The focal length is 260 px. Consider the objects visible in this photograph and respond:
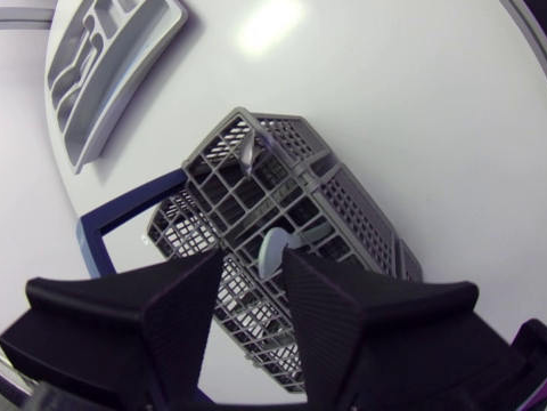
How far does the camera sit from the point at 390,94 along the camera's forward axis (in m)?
0.21

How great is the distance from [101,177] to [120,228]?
110mm

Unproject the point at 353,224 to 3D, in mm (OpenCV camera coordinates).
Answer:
(53, 13, 166)

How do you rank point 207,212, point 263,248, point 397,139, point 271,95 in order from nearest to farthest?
point 263,248
point 207,212
point 397,139
point 271,95

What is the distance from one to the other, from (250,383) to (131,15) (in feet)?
2.19

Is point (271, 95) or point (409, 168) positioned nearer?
point (409, 168)

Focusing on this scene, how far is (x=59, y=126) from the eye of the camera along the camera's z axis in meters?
0.37

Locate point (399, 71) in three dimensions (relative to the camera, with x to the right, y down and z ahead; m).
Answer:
(0.119, -0.120, 0.195)

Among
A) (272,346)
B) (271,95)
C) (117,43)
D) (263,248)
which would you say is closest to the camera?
(263,248)

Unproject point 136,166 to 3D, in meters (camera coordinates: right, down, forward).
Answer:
(-0.221, -0.061, 0.372)

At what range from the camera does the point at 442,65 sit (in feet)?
0.57

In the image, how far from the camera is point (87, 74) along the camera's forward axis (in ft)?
1.12

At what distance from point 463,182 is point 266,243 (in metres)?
0.21

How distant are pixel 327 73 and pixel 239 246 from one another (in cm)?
17.9

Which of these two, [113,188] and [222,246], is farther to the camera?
[113,188]

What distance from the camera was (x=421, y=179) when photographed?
0.718ft

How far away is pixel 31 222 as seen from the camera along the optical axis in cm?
43.3

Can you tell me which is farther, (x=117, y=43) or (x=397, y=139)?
(x=117, y=43)

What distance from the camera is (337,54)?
0.21 meters

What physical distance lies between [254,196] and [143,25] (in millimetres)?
324

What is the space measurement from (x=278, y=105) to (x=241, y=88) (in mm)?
49

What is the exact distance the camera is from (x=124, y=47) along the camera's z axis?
28.8 centimetres

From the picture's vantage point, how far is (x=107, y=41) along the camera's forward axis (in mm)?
267
